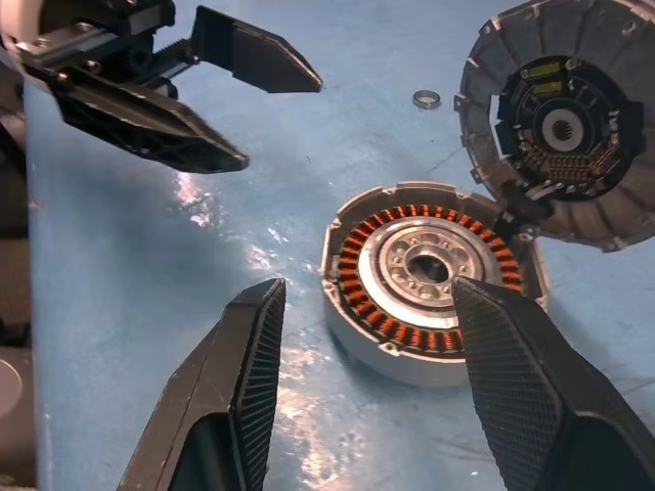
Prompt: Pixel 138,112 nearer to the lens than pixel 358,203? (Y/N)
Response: Y

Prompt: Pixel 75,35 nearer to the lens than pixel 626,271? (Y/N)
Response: Y

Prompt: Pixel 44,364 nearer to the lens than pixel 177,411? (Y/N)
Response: N

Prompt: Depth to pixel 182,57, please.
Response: 0.201 m

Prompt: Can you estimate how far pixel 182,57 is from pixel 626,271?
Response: 0.251 m

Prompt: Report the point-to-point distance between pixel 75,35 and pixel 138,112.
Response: 0.045 m

